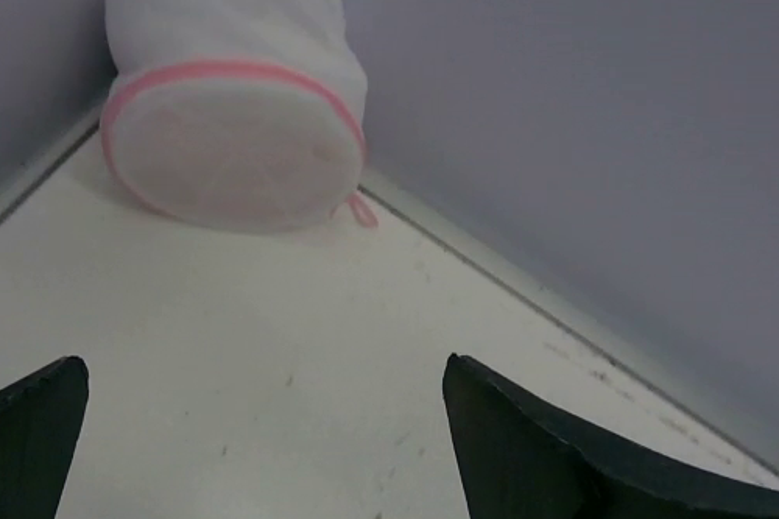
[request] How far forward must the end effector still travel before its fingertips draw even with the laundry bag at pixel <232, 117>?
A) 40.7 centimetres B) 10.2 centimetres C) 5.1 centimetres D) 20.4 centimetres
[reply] D) 20.4 centimetres
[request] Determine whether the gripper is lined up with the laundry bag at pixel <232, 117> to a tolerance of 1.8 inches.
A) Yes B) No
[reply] B) No
